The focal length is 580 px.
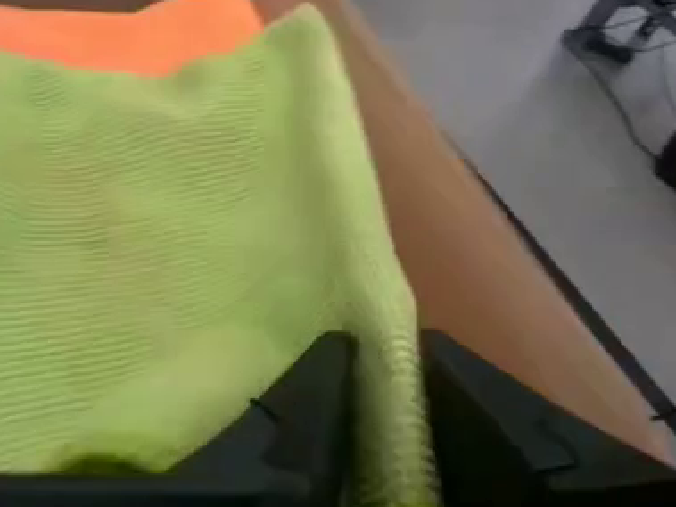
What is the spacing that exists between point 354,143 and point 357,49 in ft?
0.245

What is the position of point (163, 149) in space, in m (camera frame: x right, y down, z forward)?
(-0.050, -0.030, 0.164)

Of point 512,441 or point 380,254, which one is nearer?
point 512,441

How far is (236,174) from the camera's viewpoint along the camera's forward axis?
0.529 feet

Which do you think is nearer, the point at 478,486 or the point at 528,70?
the point at 478,486

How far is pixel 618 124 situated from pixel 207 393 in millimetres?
2468

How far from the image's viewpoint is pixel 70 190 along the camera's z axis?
0.155m

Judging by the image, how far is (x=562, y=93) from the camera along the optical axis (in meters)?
2.230

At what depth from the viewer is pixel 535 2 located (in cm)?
258.5

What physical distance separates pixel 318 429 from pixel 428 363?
31 mm

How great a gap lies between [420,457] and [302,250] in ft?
0.211

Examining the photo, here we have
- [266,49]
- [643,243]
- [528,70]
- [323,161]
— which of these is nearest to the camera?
[323,161]

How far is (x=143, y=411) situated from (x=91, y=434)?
0.037 feet

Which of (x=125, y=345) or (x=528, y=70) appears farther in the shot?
(x=528, y=70)

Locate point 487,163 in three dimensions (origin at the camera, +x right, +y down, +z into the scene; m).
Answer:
(0.468, -0.283, 1.826)

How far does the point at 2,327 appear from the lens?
0.131 m

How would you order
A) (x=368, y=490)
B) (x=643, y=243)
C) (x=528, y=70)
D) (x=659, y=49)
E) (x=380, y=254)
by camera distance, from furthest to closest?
(x=659, y=49) → (x=528, y=70) → (x=643, y=243) → (x=380, y=254) → (x=368, y=490)

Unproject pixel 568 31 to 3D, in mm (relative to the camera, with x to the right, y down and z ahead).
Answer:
(1007, -974, 2550)

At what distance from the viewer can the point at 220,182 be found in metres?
0.160

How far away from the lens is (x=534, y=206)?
70.53 inches

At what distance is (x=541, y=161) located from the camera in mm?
1939

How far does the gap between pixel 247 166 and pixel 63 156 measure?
0.051 meters

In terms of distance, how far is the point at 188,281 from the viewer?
148 millimetres
